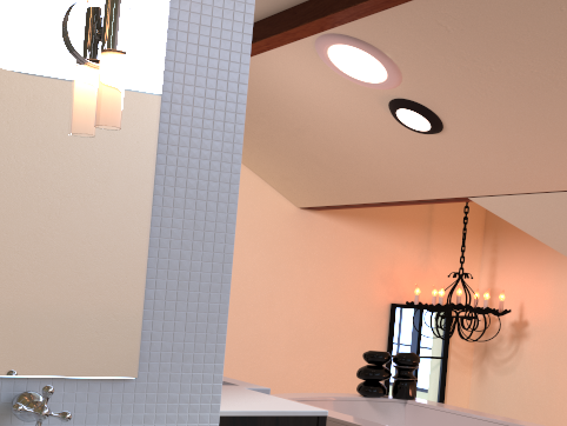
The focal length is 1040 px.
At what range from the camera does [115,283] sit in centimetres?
174

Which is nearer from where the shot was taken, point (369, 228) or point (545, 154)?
point (545, 154)

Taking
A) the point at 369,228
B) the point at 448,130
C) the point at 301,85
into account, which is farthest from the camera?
the point at 369,228

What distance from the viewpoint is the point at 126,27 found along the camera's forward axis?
1.68m

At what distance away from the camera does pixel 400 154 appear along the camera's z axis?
4.57 m

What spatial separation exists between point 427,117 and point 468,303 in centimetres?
208

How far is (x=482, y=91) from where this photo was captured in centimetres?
373

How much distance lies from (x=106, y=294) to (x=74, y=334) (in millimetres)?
84

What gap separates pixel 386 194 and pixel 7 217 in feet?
11.5

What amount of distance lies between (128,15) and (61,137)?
0.22 meters

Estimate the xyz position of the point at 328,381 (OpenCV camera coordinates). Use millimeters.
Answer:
(263, 978, 5985)

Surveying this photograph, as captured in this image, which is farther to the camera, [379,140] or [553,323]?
[553,323]

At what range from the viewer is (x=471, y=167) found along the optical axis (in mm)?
4314

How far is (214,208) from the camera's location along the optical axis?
6.06 feet

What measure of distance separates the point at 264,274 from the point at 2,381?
13.6ft

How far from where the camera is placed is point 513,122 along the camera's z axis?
3.82 m

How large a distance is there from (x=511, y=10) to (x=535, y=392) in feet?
10.9

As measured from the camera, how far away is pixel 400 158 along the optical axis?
4.60 meters

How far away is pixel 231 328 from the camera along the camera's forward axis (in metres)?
5.69

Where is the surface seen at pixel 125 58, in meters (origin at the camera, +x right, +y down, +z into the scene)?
(-0.25, -0.24, 1.68)

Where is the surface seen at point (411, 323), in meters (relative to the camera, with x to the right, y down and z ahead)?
(0.77, 0.66, 6.26)

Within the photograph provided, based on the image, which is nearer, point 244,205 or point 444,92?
point 444,92

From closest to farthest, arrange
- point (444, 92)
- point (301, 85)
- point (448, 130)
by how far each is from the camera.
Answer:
point (444, 92)
point (448, 130)
point (301, 85)
